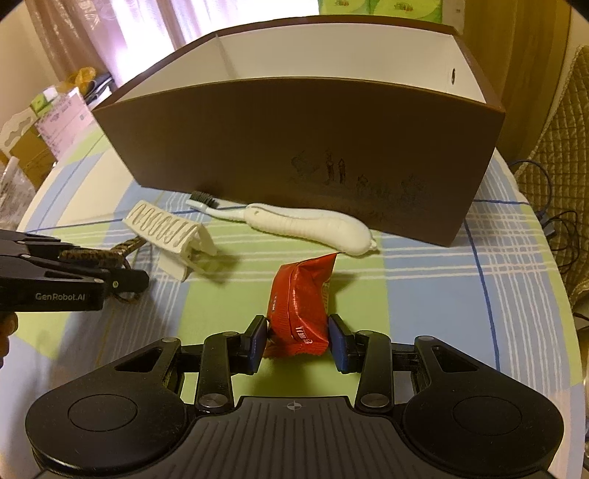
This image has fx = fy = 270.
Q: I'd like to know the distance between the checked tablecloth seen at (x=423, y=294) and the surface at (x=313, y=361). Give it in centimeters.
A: 8.6 cm
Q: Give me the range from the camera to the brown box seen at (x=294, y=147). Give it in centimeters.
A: 16.5 cm
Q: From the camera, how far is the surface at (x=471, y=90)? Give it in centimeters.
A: 14.8 cm
